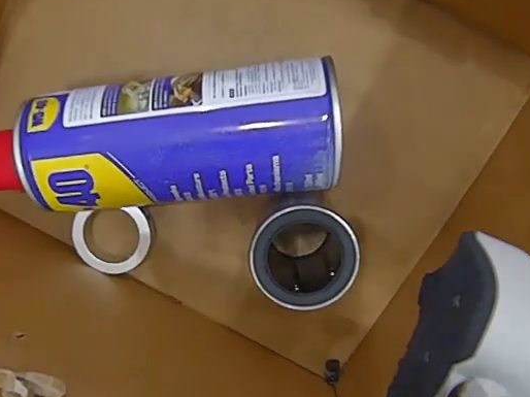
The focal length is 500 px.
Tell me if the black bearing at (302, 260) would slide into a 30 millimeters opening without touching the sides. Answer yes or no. No
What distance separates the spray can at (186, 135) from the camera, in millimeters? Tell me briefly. 229 millimeters or so.
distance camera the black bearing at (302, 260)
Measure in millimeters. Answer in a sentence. It's 260 millimeters away.
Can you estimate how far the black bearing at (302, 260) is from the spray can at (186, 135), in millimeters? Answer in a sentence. It's about 90 millimeters.
